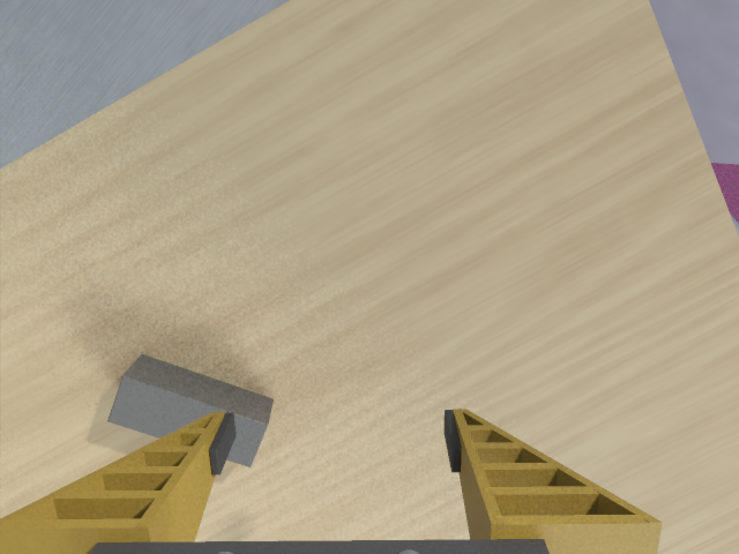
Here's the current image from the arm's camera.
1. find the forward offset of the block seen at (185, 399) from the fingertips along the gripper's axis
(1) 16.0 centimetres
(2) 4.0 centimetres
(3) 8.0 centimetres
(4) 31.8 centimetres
3
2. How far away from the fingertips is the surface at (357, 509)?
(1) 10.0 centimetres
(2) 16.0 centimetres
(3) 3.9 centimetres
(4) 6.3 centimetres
2
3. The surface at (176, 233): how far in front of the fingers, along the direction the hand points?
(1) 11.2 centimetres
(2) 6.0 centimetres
1
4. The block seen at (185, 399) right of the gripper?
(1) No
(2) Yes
1
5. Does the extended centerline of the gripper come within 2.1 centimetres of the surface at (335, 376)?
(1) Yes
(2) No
2
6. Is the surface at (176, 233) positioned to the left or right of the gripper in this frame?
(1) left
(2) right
1
